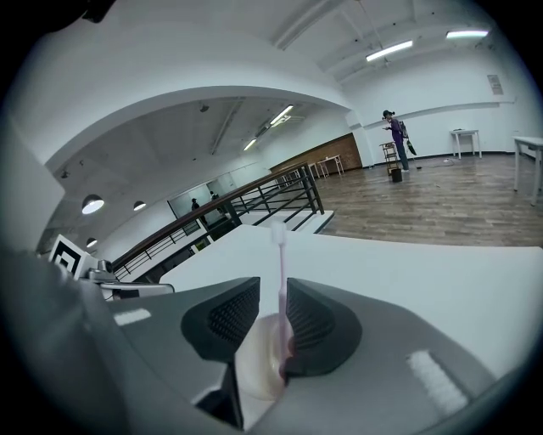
Q: Determine whether the spot at (242, 155) is located at a distance greater than 30 feet from the camera.
A: nope
Q: How far away from the viewer does the spot at (358, 165) sit? I need it in feet. Round it.
A: 14 feet
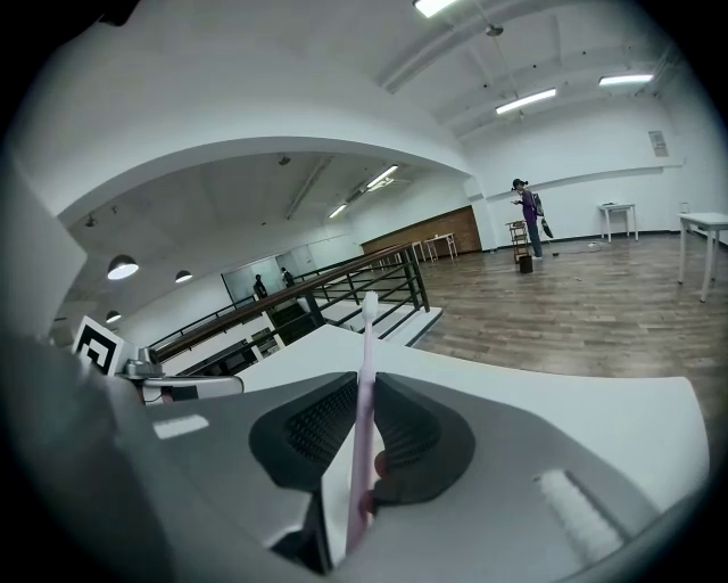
Q: Determine whether the spot at (466, 334) is located at a distance greater than 3.9 feet from the camera.
A: yep
Q: How far away from the viewer does the spot at (411, 190) sit? I need it in feet. Round it.
A: 17 feet
